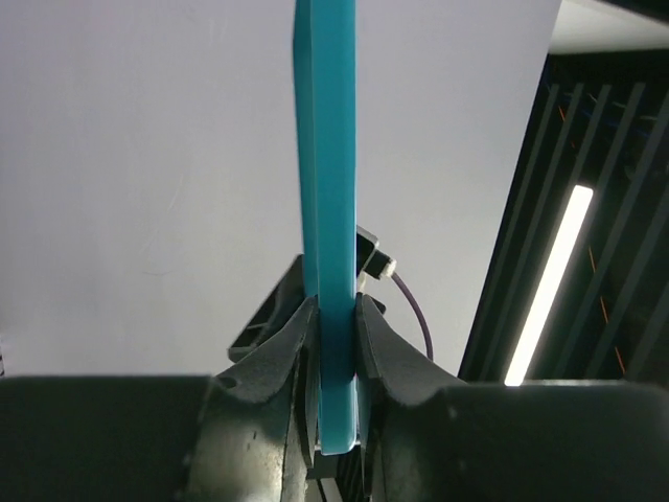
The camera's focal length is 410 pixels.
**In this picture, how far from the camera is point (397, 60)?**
69.6 centimetres

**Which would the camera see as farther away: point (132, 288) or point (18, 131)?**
point (132, 288)

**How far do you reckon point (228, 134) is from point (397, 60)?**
31.3 centimetres

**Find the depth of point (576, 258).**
218.6 centimetres

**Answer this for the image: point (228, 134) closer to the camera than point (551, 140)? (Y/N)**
Y

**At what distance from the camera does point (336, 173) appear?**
12.0 centimetres

